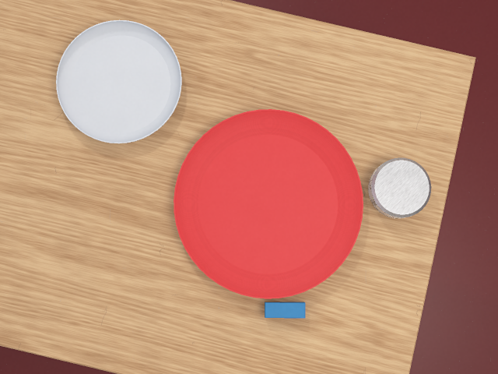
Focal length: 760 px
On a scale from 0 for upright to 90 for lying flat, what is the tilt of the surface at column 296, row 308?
90 deg
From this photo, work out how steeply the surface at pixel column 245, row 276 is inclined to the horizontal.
24 deg
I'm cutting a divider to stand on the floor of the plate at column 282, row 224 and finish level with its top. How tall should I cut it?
0.7in
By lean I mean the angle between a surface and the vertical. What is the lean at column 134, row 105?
90 deg
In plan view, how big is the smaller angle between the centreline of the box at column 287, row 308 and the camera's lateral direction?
1 deg
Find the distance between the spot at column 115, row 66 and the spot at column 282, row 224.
13.2in
